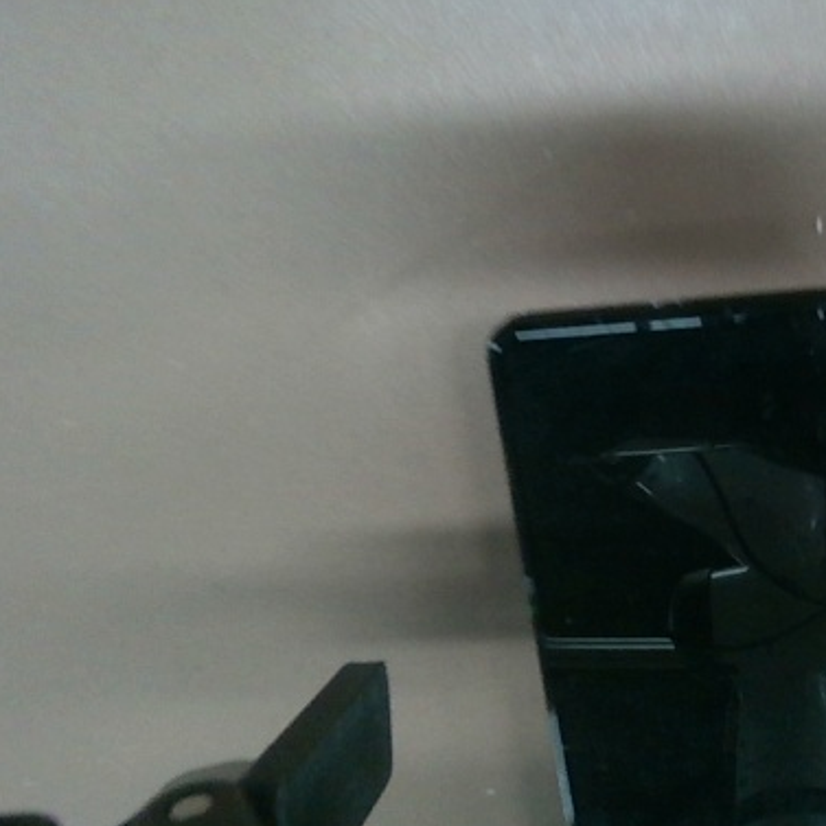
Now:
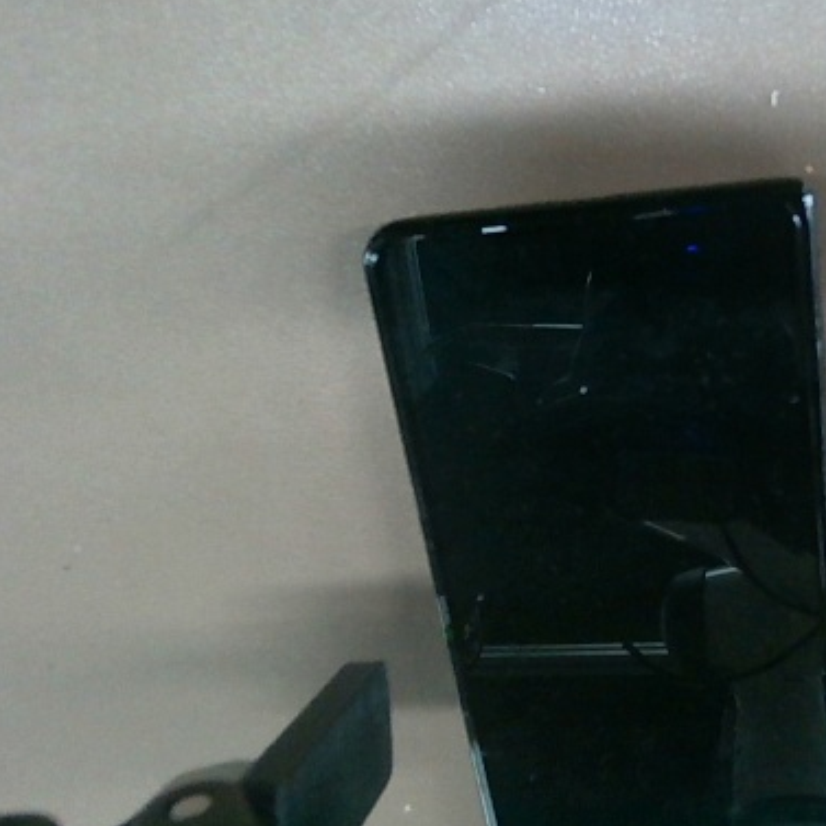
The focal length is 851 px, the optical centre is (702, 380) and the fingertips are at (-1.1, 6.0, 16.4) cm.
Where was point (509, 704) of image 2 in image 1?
[583, 695]
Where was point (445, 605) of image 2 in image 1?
[536, 616]
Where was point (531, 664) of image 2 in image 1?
[598, 658]
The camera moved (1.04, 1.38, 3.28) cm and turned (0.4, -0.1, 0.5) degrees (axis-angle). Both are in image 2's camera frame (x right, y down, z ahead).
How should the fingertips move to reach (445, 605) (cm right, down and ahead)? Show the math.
Match in image 1: (536, 616)
Lens distortion: small
Without the rotation = (536, 616) rotated by (-0.4, 0.1, -0.5) degrees = (539, 624)
Disparity in x = 539 - 445 = 94 px
Pixels from centre = 539 - 702 = -163 px
Depth = (focal length × move right - pixels from centre × move ahead) / disparity = (851 × 1.04 - (-163) × 3.28) / 94 = (885.04 - (-534.64)) / 94 = 1419.68 / 94 = 15.1 cm
Right of the camera = (x - centre x) × depth / focal length = (445 - 702) × 15.1 / 851 = -4.6 cm
Down from the camera = (y - centre y) × depth / focal length = (605 - 380) × 15.1 / 851 = 4.0 cm
Offset = (right, down, depth) - fingertips = (-4.6, 4.0, 15.1) - (-1.1, 6.0, 16.4) = (-3.5, -2.0, -1.3) cm
Would closing now pinch that exact spot? no
